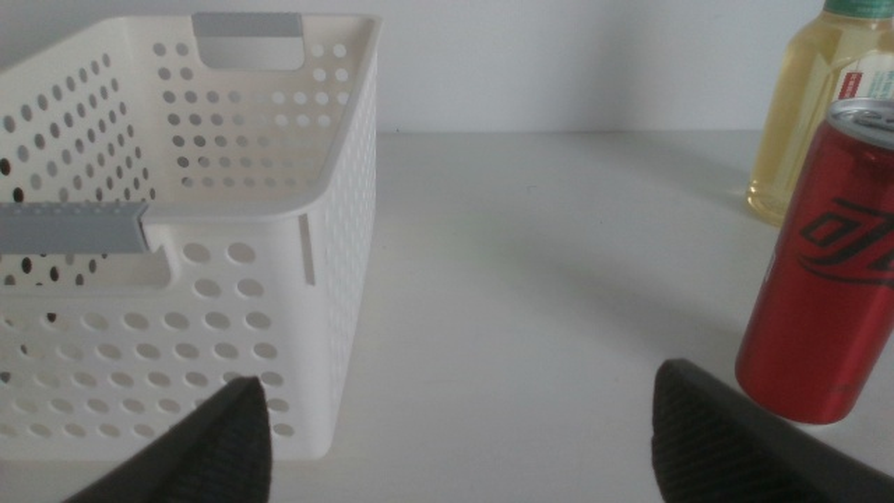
- What move in the plane at right angles to the fingers makes the tool tip face the pale-yellow tea bottle at (840, 50) head-on?
- Right by 0.248 m, then up by 0.047 m.
- quick check: the red soda can at (820, 323) left or right of the tool tip
- Right.
- What is the projected distance from the fingertips to the pale-yellow tea bottle at (840, 50) along the approach direction?
- 0.325 m.
- Is the red soda can at (820, 323) still farther away than 0.09 m along the line the tool tip is pointing? (yes/no)
- Yes.
